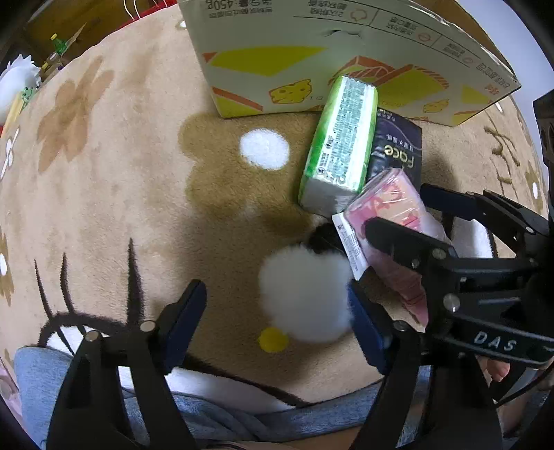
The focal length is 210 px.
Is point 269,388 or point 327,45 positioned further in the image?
point 269,388

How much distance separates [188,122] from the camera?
0.138 metres

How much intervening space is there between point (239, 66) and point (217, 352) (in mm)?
176

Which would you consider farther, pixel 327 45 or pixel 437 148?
pixel 437 148

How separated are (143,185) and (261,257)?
3.94 inches

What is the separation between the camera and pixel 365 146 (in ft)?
0.291

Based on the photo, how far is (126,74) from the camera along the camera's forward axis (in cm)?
13.5

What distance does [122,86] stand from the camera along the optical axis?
0.438 feet

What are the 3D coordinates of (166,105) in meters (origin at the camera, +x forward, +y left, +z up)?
(0.137, 0.087, 0.098)

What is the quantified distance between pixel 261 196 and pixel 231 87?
0.238 ft

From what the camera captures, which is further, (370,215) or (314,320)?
(314,320)

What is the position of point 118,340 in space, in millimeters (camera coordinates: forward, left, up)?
(62, 65, -48)

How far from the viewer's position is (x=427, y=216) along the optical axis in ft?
0.338

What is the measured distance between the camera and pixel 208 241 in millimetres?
134

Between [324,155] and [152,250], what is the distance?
0.405 ft

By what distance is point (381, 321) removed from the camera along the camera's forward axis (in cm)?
7.3

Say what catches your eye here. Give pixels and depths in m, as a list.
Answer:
- box (311, 48): 0.076 m

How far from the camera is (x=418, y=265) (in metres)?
0.080
